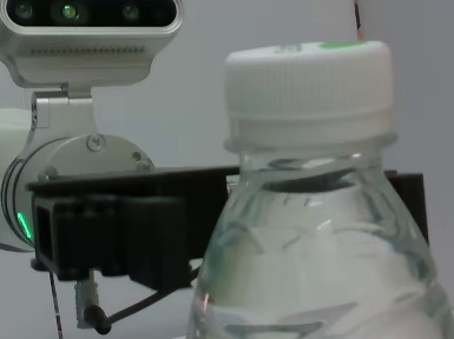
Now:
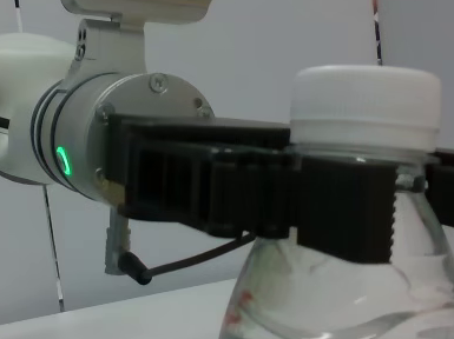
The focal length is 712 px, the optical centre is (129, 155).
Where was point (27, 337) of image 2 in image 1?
out of view
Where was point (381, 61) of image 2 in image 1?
hidden
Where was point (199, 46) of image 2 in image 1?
[194, 95]
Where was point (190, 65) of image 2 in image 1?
[186, 113]
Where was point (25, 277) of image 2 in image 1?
[27, 326]
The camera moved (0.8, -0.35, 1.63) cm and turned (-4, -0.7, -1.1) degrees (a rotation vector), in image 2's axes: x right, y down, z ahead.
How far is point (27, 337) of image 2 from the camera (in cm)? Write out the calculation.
In image 1: out of view, so can't triangulate
Depth by eye ≈ 73.1 cm
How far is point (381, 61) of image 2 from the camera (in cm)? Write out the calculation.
In image 1: hidden, so can't triangulate
Depth by eye ≈ 84.5 cm
